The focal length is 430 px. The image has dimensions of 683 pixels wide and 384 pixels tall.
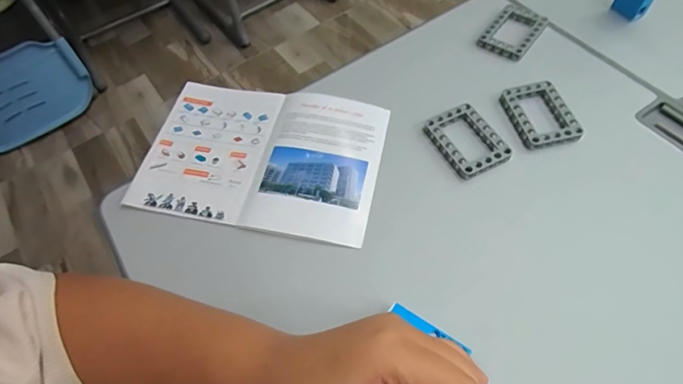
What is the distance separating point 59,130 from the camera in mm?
1233

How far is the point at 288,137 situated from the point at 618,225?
11.57 inches

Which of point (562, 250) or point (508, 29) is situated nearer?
point (562, 250)

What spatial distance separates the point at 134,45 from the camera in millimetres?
1435

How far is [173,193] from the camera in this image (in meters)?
0.38

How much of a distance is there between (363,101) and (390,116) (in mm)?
31

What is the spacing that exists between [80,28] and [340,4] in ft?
2.90

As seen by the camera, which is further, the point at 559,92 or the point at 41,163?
the point at 41,163

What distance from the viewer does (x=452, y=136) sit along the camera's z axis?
39.1 centimetres

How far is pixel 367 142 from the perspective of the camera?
0.40 metres

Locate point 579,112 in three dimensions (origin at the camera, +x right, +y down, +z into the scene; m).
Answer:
(0.220, -0.074, 0.393)

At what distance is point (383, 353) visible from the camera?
0.20 m

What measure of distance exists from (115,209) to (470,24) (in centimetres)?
40.5

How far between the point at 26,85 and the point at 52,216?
0.36 metres

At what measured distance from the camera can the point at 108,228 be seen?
1.277ft

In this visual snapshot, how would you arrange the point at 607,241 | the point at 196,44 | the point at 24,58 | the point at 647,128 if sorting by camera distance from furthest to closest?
the point at 196,44 → the point at 24,58 → the point at 647,128 → the point at 607,241

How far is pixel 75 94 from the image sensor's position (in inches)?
48.63

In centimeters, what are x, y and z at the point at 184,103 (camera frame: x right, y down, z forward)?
(-16.1, -9.1, 43.7)

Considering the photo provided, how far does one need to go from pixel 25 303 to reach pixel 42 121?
118.8cm

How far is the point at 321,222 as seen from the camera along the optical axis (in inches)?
14.05

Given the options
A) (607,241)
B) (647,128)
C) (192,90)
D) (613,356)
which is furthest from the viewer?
(192,90)

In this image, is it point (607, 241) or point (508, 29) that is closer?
point (607, 241)

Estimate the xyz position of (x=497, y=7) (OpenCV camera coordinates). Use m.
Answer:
(0.172, -0.203, 0.470)
